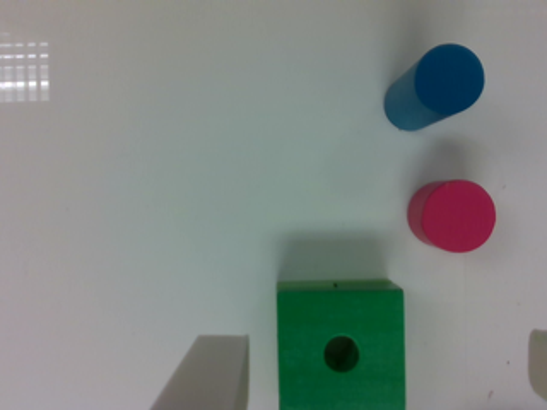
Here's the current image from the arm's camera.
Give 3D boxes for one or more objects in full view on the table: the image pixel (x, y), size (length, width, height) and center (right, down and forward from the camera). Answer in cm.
1. blue cylinder: [447, 81], [3.0, 2.7, 5.8], [7.0, -5.2, 24.4] cm
2. red cylinder: [458, 216], [3.6, 3.4, 2.5], [8.7, 0.5, 26.4] cm

